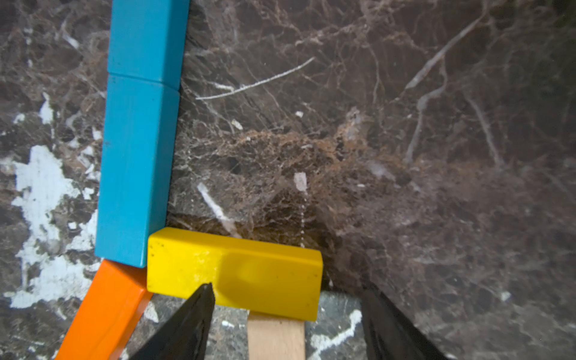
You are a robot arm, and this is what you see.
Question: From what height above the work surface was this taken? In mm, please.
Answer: About 110 mm

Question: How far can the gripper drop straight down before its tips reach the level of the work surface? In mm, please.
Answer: About 20 mm

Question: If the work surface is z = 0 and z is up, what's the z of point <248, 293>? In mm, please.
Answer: About 15 mm

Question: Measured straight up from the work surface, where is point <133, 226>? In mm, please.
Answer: About 16 mm

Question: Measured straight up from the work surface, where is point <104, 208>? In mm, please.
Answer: About 16 mm

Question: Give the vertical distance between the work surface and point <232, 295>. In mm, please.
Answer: About 15 mm

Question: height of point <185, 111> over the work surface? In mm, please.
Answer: About 0 mm

